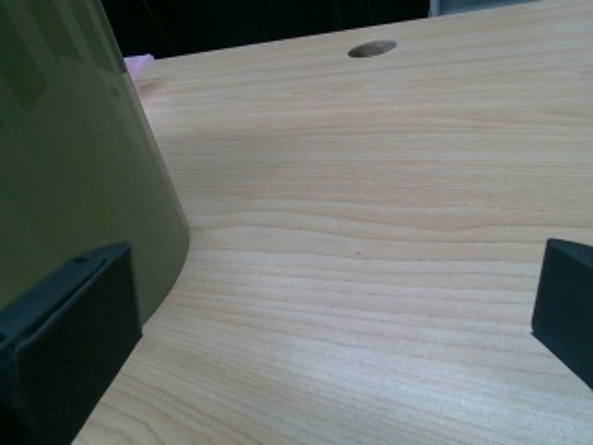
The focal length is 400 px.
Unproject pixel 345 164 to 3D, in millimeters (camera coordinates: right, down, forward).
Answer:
(30, -36, 248)

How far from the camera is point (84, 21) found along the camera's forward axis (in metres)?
0.143

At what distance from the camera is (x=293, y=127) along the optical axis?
0.307 meters

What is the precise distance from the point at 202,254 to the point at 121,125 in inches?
3.07

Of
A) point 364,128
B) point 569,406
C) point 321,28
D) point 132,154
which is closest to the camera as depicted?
point 569,406

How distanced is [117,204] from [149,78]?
0.444 metres

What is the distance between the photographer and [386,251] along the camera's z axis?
0.181m

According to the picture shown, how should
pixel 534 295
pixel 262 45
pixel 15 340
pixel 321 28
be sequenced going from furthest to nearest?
pixel 321 28 → pixel 262 45 → pixel 534 295 → pixel 15 340

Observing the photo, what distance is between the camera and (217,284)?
0.626 feet

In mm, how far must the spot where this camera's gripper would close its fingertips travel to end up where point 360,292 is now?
61

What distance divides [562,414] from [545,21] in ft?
1.189

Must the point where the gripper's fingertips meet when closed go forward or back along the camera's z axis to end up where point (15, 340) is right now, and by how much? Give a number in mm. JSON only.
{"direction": "back", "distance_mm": 57}

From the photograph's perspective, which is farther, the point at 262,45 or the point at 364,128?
the point at 262,45

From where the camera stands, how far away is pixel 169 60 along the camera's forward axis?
602mm

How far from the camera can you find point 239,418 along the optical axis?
0.448ft

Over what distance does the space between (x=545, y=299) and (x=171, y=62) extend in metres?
0.614

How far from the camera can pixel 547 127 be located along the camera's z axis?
226 millimetres

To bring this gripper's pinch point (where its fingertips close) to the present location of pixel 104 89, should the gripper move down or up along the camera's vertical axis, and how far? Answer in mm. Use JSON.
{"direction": "up", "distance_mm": 57}

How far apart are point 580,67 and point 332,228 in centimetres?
21.6

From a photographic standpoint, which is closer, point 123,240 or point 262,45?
point 123,240

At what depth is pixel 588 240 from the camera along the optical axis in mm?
158

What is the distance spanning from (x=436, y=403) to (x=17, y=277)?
0.141 m

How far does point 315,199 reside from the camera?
8.90 inches

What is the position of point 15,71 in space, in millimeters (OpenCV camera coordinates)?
(-83, -45, 119)

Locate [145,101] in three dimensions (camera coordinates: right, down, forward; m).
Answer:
(-0.173, -0.139, 0.462)

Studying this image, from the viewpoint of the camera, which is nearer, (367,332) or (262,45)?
(367,332)

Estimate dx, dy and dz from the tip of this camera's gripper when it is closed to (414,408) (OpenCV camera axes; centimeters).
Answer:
(2.7, 5.2, 1.3)
